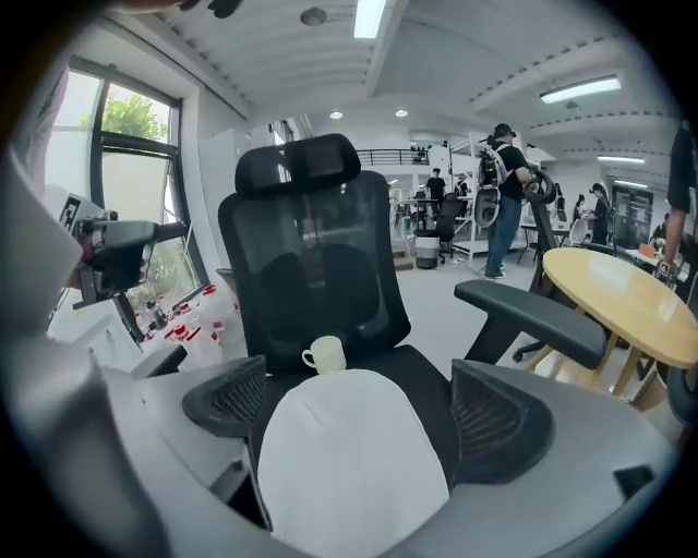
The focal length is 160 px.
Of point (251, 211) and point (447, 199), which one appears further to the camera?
point (447, 199)

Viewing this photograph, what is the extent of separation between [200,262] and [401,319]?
1.947 meters

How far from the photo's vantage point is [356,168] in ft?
1.336

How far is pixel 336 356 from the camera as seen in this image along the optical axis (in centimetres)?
40.6

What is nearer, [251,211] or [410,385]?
[410,385]

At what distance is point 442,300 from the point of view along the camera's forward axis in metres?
1.466

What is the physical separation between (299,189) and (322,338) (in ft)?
1.410

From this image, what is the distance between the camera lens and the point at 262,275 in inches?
16.19

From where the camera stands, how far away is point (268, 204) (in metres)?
0.413

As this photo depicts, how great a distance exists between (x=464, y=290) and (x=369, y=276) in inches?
9.61

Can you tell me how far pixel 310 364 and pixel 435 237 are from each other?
2.212m

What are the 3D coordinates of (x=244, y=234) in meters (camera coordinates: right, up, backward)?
(-0.298, 0.124, -0.403)

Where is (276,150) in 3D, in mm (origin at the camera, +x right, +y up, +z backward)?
(-215, 367, -375)

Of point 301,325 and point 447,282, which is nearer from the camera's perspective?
point 301,325

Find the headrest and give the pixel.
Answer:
(297, 164)

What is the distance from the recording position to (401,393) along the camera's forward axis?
12.24 inches

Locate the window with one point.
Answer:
[131,143]

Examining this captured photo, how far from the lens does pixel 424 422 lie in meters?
0.241

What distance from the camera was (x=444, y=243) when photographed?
2465 millimetres
